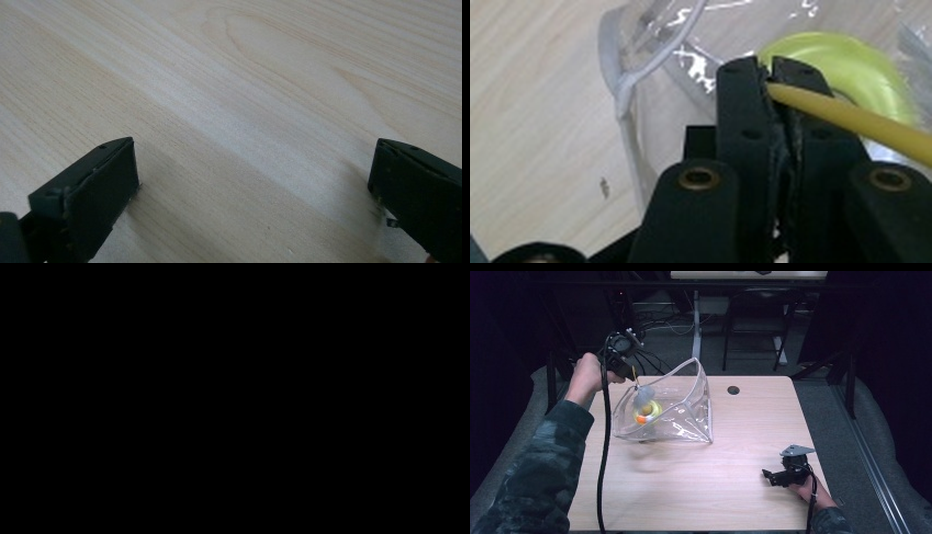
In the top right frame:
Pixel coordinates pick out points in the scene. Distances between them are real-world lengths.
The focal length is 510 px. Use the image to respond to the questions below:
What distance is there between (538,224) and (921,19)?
32.6cm

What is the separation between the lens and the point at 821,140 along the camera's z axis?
0.277 ft

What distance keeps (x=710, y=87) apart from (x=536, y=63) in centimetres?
14.8

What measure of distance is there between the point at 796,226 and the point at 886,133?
0.022 m

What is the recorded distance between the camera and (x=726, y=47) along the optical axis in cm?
37.3

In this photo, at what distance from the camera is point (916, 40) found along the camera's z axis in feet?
1.119

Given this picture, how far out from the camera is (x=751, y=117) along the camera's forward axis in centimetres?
9.4

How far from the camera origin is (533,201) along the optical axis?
410 mm

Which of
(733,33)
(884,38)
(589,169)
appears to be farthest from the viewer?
(589,169)

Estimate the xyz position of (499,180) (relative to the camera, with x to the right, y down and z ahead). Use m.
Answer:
(-0.162, 0.038, 0.417)

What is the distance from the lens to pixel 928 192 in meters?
0.072

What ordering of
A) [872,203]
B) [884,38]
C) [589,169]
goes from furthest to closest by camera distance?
[589,169] > [884,38] > [872,203]

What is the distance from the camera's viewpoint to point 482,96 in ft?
1.387

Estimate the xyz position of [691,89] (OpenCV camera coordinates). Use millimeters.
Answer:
(-7, -32, 375)

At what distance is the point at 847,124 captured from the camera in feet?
0.295

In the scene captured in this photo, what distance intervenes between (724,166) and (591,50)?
0.340 m

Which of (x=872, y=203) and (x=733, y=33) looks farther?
(x=733, y=33)

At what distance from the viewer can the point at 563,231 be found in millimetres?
403

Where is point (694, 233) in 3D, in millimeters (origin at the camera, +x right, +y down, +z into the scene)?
(-1, 13, 65)

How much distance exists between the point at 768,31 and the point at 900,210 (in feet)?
1.023

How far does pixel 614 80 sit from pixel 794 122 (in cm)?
13.4

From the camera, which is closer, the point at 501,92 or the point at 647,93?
the point at 647,93

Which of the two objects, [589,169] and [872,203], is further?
[589,169]
